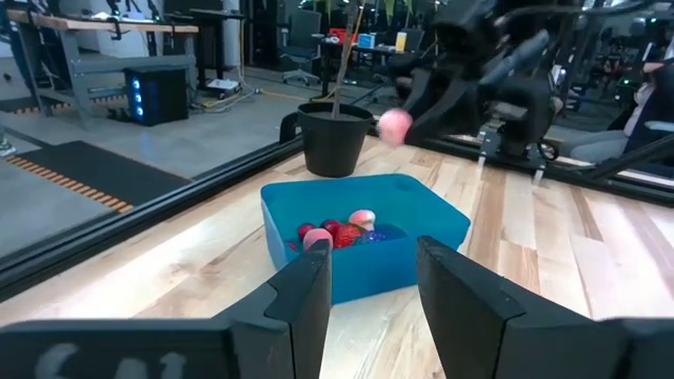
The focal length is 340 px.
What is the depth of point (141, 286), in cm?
29.9
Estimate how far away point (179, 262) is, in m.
0.33
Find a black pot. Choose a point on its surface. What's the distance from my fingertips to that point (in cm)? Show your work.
Where the fingertips would meet: at (372, 252), depth: about 11.0 cm
Black pot: at (333, 137), depth: about 51.7 cm
Ahead = object depth - fingertip depth = 51.7 - 11.0 = 40.7 cm
Right of the fingertips: about -2.1 cm
Down from the fingertips: about -10.3 cm
Straight-line distance = sqrt(ahead^2 + right^2 + down^2) = sqrt(40.7^2 + (-2.1)^2 + (-10.3)^2) = 42.0 cm
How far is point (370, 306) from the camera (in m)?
0.31
